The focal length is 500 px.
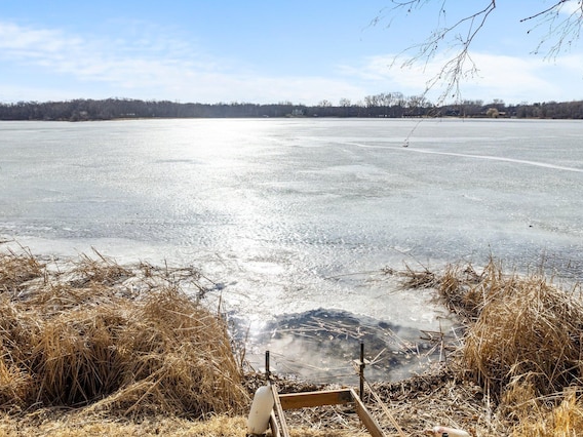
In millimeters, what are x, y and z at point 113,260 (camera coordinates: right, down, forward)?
(-2104, 491, 5891)

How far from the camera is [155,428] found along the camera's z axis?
108 inches

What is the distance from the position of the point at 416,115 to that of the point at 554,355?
1.93 metres

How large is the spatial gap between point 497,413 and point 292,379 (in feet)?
4.40

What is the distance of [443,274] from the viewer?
543cm

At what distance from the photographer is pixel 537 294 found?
3.69 m

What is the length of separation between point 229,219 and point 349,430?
17.9ft

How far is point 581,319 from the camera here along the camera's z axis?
3.59 m

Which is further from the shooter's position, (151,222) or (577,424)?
(151,222)

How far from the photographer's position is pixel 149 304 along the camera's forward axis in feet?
12.1

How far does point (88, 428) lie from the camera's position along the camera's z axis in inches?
106

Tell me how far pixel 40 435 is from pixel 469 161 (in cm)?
1440

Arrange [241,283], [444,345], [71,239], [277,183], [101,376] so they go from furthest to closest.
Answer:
1. [277,183]
2. [71,239]
3. [241,283]
4. [444,345]
5. [101,376]

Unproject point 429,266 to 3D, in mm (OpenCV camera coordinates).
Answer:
(1581, 546, 5707)

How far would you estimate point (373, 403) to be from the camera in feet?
10.5

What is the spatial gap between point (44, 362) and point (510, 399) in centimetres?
298

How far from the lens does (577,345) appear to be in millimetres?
3504

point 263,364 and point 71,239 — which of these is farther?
point 71,239

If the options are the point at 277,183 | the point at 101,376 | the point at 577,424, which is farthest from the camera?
the point at 277,183

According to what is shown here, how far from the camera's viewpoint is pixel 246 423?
275 cm

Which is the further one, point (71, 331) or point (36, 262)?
point (36, 262)

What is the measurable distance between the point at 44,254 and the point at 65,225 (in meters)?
1.66

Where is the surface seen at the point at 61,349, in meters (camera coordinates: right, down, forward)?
(-1.48, 0.84, 3.21)
